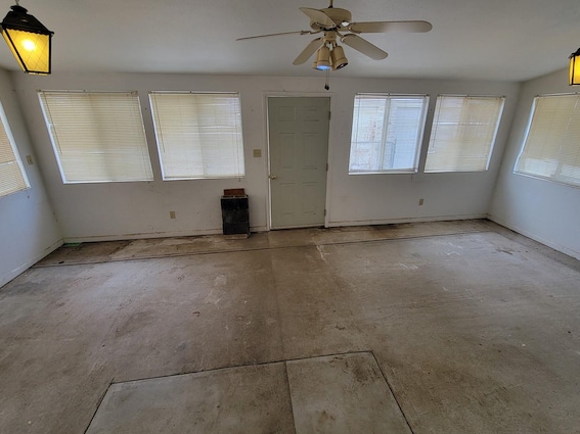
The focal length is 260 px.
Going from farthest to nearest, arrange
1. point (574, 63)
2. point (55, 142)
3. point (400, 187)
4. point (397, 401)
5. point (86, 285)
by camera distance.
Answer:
point (400, 187)
point (55, 142)
point (86, 285)
point (574, 63)
point (397, 401)

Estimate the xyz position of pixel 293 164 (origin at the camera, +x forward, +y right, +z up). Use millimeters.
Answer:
(3985, 51, 810)

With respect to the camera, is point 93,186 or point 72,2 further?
point 93,186

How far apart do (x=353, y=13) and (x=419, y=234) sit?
10.6ft

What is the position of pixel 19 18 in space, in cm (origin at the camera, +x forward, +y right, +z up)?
(139, -145, 107)

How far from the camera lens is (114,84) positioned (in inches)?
131

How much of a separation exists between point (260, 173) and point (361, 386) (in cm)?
299

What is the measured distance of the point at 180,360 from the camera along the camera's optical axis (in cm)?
201

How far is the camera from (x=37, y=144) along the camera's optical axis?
3.38m

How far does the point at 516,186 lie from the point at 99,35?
5824mm

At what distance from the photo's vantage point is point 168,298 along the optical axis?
106 inches

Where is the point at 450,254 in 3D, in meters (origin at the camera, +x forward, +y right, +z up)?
(3.51, 2.18, -0.51)

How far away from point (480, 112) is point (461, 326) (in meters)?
3.54

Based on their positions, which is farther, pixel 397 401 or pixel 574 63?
pixel 574 63

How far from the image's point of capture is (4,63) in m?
2.86

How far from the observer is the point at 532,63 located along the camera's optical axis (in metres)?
3.19

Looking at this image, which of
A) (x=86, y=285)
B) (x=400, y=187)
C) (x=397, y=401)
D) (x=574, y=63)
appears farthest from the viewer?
(x=400, y=187)

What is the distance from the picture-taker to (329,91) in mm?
3715

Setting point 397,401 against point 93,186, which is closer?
point 397,401

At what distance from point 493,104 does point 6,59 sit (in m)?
6.41

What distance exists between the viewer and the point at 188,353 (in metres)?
2.07

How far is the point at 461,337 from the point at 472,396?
54 cm

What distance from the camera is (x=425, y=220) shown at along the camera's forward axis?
4.62 m
